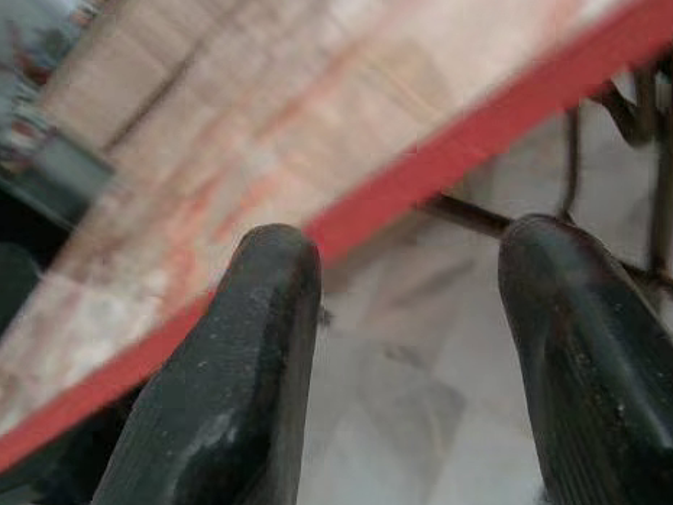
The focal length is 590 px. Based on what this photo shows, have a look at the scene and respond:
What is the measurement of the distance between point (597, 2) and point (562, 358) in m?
0.155

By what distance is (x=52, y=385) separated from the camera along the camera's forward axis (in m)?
0.375

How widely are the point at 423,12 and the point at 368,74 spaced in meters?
0.043

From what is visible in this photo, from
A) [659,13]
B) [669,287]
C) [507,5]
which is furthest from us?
[669,287]

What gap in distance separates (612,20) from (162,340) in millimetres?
248

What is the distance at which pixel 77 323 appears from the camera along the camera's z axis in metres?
0.422

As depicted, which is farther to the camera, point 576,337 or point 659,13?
point 659,13

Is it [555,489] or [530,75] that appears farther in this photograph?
[530,75]

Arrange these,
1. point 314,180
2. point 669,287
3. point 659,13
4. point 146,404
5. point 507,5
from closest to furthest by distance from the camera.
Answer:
point 146,404
point 659,13
point 507,5
point 314,180
point 669,287

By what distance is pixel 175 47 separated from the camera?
958mm

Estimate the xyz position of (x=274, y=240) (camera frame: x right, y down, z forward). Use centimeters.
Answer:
(-1.0, -0.2, 9.4)

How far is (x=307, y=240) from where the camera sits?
0.321ft

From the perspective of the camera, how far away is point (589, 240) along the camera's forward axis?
0.088 m

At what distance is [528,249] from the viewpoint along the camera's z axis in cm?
9.3

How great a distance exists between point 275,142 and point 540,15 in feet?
0.581

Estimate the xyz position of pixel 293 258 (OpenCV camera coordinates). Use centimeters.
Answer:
(-0.6, 0.1, 8.8)

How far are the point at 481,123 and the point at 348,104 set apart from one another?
4.08 inches

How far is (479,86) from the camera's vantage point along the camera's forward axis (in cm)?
20.0

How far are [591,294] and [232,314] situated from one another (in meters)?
0.044

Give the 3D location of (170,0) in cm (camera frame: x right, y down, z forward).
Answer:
(-26.6, -40.4, 93.3)

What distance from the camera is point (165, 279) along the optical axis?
0.329 m

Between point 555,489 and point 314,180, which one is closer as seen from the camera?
point 555,489

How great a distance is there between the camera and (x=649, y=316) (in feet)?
0.220
